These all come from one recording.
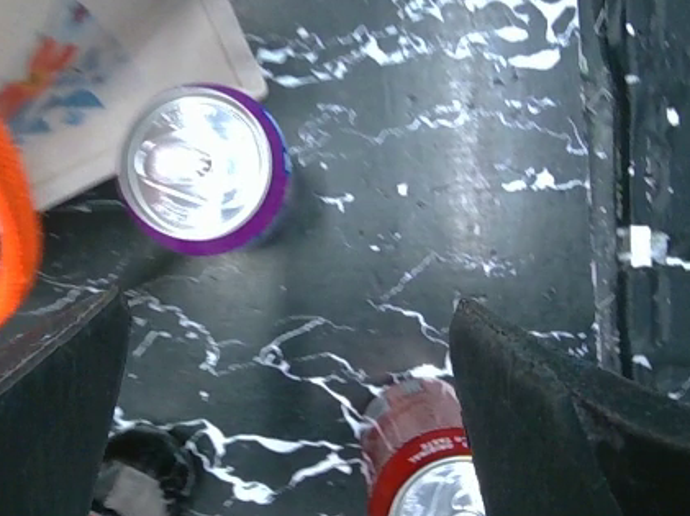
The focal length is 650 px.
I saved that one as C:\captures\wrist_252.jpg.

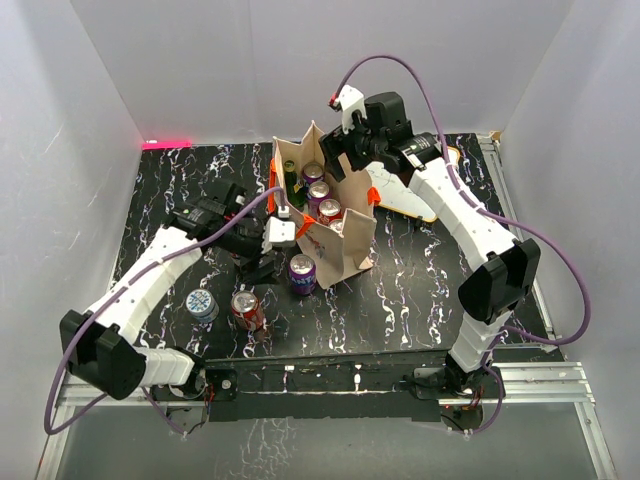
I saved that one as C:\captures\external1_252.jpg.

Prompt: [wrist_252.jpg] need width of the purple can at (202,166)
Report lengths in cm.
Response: 6.2

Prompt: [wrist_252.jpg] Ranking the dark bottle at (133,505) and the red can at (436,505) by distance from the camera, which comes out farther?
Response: dark bottle

